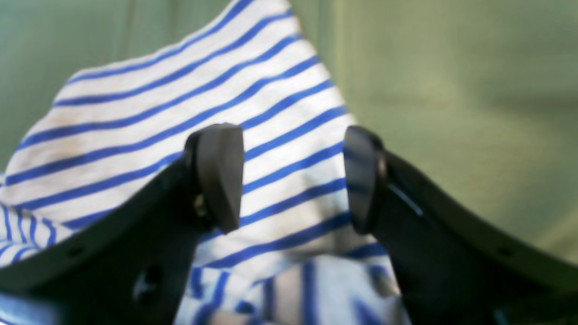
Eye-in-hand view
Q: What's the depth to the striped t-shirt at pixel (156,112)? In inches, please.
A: It's roughly 6.5 inches from the lens.
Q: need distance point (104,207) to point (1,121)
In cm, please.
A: My estimate is 13.4 centimetres.
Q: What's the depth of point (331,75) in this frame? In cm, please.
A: Looks like 15.0 centimetres.
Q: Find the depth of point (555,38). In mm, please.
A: Depth: 130 millimetres.
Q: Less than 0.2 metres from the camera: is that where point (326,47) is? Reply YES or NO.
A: YES.
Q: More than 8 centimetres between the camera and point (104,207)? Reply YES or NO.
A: YES.
